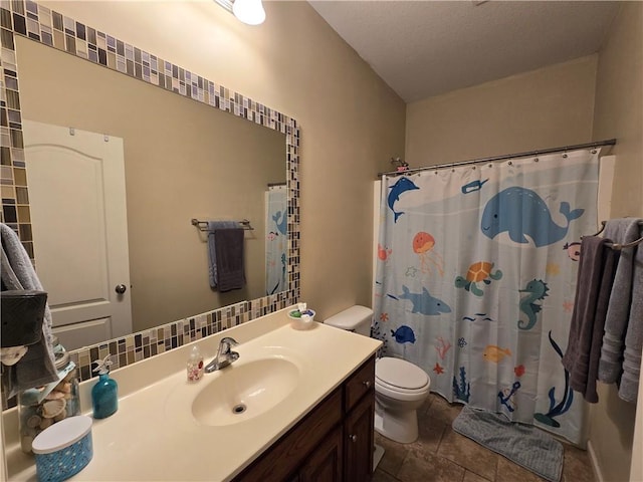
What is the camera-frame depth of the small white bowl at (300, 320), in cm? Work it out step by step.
Edges: (288, 316), (315, 316)
Real span across the line of sight ~ 14.1 cm
Span in pixels = 315 - 288 = 27 px
Focal length ~ 270 px
Depth = focal length * real span / span in pixels = 270 * 14.1 / 27 = 141.0 cm
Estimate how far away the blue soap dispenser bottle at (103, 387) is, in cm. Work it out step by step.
Edges: (106, 356), (106, 418)
Real span across the line of sight ~ 18.3 cm
Span in pixels = 418 - 356 = 62 px
Depth = focal length * real span / span in pixels = 270 * 18.3 / 62 = 79.7 cm
